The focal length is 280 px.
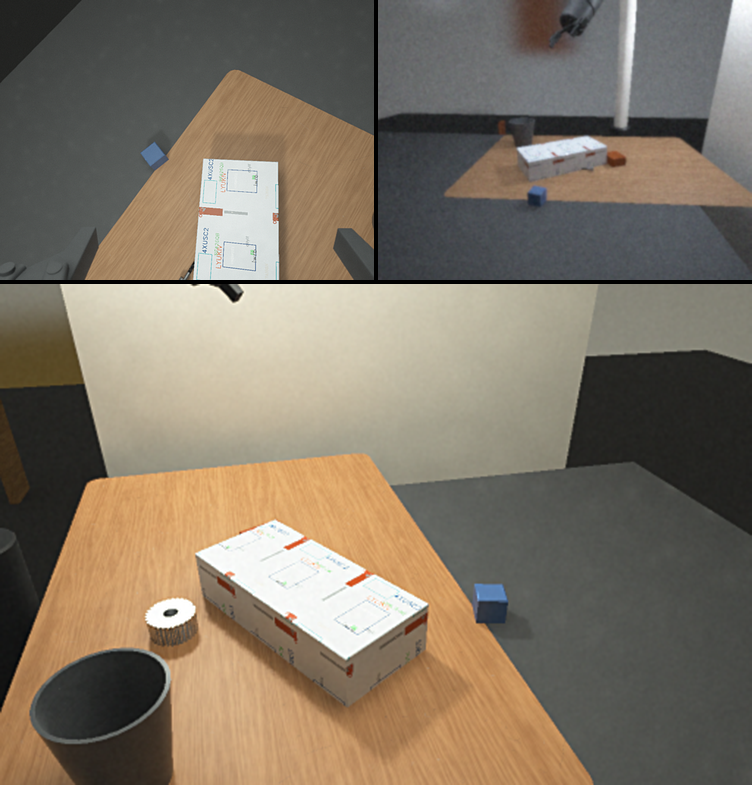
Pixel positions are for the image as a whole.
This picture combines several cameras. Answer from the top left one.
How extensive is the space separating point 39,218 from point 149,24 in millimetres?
426

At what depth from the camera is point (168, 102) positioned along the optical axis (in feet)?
1.679

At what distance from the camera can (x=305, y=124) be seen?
451 mm

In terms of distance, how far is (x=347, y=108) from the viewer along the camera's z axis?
0.448 meters

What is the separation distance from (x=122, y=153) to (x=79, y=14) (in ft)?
1.191

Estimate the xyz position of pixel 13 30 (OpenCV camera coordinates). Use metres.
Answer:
(-1.208, -0.764, 1.960)

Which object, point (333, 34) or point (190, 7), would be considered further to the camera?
point (190, 7)

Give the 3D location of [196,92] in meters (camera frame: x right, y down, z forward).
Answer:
(0.016, -0.086, 0.508)

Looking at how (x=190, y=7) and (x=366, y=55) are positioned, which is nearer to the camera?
(x=366, y=55)

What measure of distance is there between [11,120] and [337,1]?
2.194 feet

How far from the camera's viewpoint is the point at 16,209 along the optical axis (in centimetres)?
49.2

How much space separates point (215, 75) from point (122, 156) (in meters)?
0.221

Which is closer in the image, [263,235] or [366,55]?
[263,235]

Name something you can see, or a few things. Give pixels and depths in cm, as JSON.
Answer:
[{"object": "box", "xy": [238, 221], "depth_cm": 36.6}, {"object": "block", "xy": [154, 156], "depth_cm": 44.7}, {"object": "bolt", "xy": [188, 272], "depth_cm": 39.7}]

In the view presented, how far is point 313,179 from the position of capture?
1.376ft

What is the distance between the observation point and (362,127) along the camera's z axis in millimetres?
433

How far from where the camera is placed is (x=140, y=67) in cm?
55.1

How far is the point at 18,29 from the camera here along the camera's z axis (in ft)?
6.419
